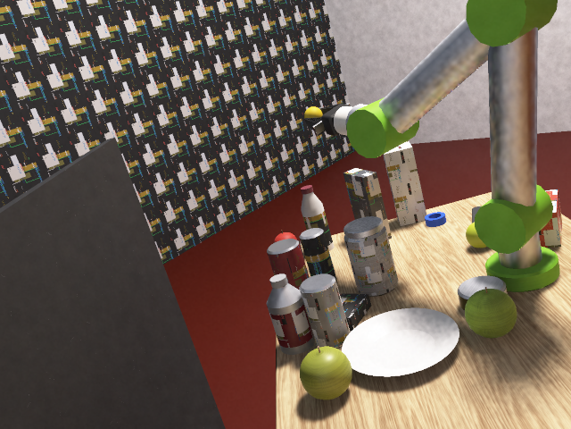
The plate at column 401, row 341 lies at roughly 967 mm from the camera.
The distance from the camera to pixel column 344, row 264 is 1342 mm.
Pixel column 511, row 262 lies at a distance from the plate at column 401, row 341 of about 258 mm.
Pixel column 386, row 276 sits 1133 mm from the camera.
The 3D distance between the can at column 317, row 252 and the bottle at column 315, row 214 comes to 225 mm.
